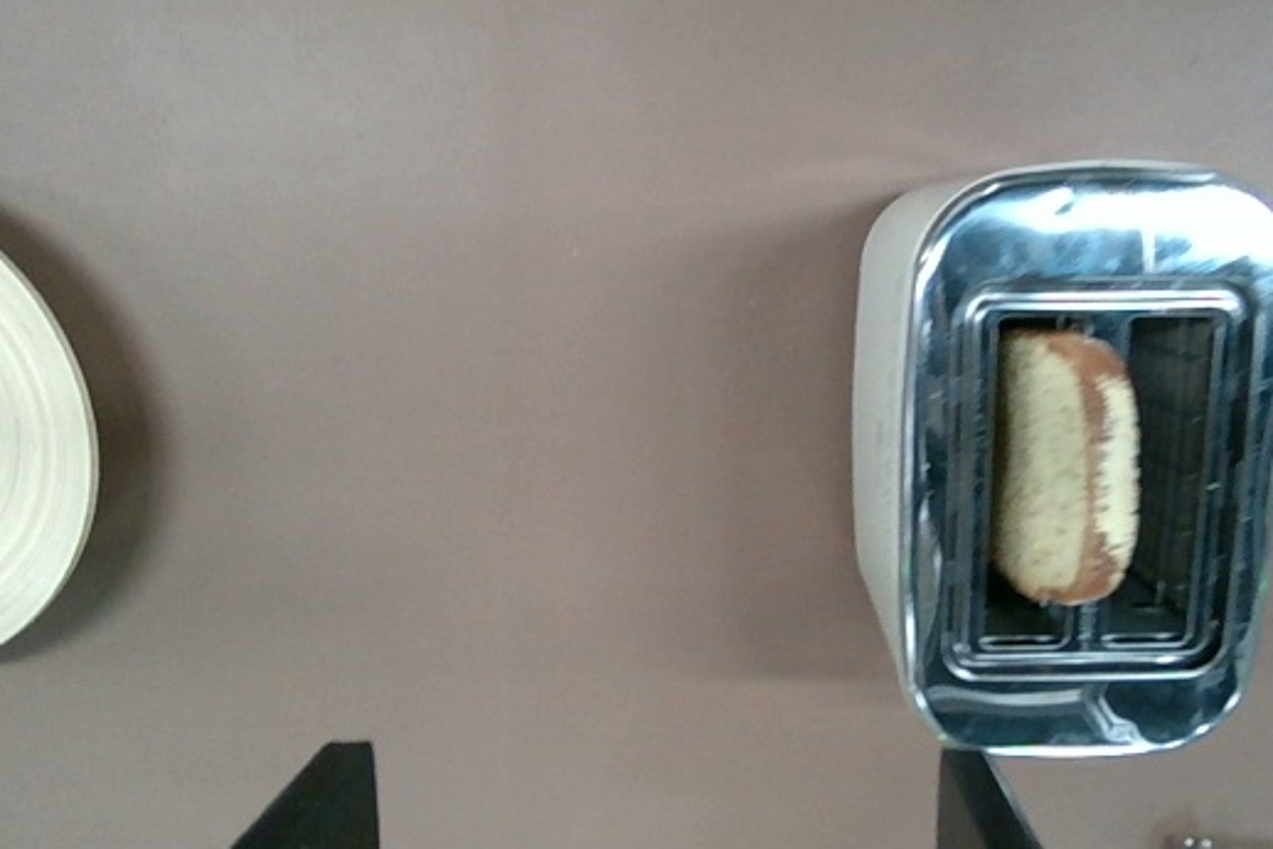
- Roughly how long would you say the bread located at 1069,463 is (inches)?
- I make the bread located at 1069,463 about 4.1 in.
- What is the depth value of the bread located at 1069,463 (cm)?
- Maybe 34.7 cm.
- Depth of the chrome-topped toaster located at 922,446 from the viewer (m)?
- About 0.381 m from the camera.
